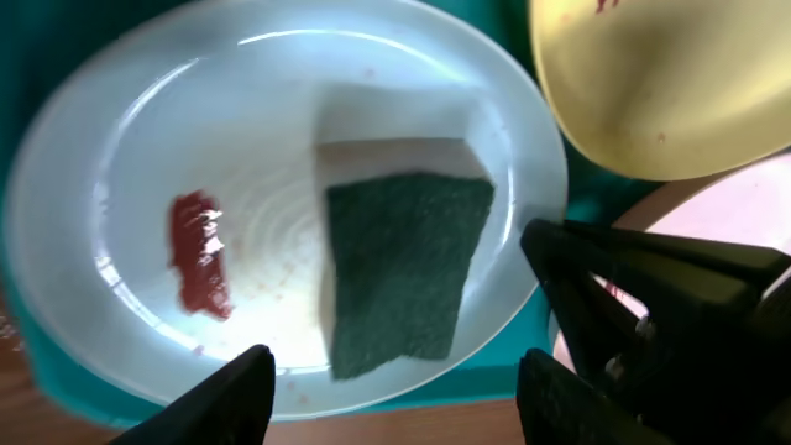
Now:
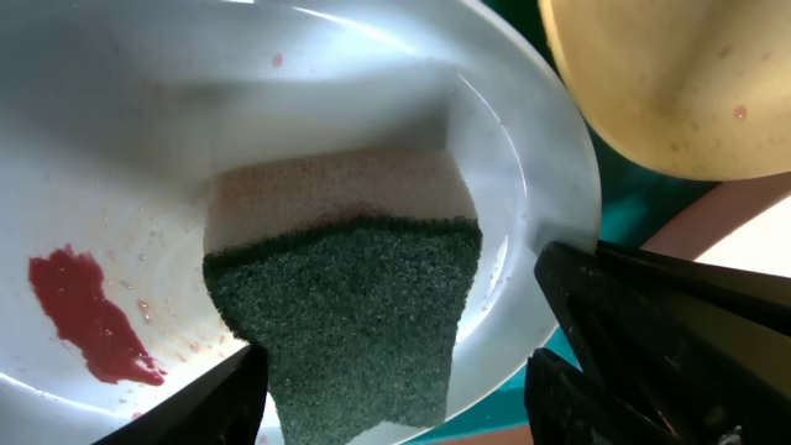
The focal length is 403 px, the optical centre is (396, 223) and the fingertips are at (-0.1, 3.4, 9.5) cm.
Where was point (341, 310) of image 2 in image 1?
[396, 241]
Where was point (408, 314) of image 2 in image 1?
[438, 249]
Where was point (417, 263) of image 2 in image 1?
[451, 207]
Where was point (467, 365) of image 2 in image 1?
[466, 324]
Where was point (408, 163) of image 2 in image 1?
[445, 146]
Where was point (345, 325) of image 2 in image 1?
[395, 255]
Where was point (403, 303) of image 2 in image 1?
[437, 239]
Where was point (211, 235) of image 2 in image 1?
[321, 178]
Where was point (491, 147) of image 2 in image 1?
[494, 145]
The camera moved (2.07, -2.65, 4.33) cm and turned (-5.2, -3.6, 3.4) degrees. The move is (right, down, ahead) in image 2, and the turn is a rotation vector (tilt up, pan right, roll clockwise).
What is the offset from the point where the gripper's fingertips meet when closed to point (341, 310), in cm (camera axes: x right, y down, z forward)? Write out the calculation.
In image 1: (396, 241)
Lens distortion: small
Without the rotation = (396, 241) rotated by (5.2, 3.6, -3.4) degrees = (421, 204)
Shift in y = 204 − 310 = -106 px
Pixels from centre = 204 − 223 = -19 px
Depth = (focal length × move down − pixels from centre × move ahead) ÷ shift = (403 × (-2.65) − (-19) × 4.33) ÷ (-106) = (-1067.95 − (-82.27)) ÷ (-106) = -985.68 ÷ (-106) = 9.3 cm
Right of the camera = (x − centre x) × depth ÷ focal length = (341 − 396) × 9.3 ÷ 403 = -1.3 cm
Down from the camera = (y − centre y) × depth ÷ focal length = (310 − 223) × 9.3 ÷ 403 = 2.0 cm
From the fingertips = (right, down, depth) − fingertips = (-1.3, 2.0, 9.3) − (-0.1, 3.4, 9.5) = (-1.2, -1.4, -0.2) cm
Is that point where the fingertips would close? maybe
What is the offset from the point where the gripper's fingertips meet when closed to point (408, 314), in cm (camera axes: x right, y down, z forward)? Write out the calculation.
In image 1: (438, 249)
Lens distortion: small
Without the rotation = (438, 249) rotated by (5.2, 3.6, -3.4) degrees = (464, 209)
Shift in y = 209 − 314 = -105 px
Pixels from centre = 209 − 223 = -14 px
Depth = (focal length × move down − pixels from centre × move ahead) ÷ shift = (403 × (-2.65) − (-14) × 4.33) ÷ (-105) = (-1067.95 − (-60.62)) ÷ (-105) = -1007.33 ÷ (-105) = 9.6 cm
Right of the camera = (x − centre x) × depth ÷ focal length = (408 − 396) × 9.6 ÷ 403 = 0.3 cm
Down from the camera = (y − centre y) × depth ÷ focal length = (314 − 223) × 9.6 ÷ 403 = 2.2 cm
From the fingertips = (right, down, depth) − fingertips = (0.3, 2.2, 9.6) − (-0.1, 3.4, 9.5) = (0.4, -1.2, 0.1) cm
Is that point where the fingertips would close? maybe
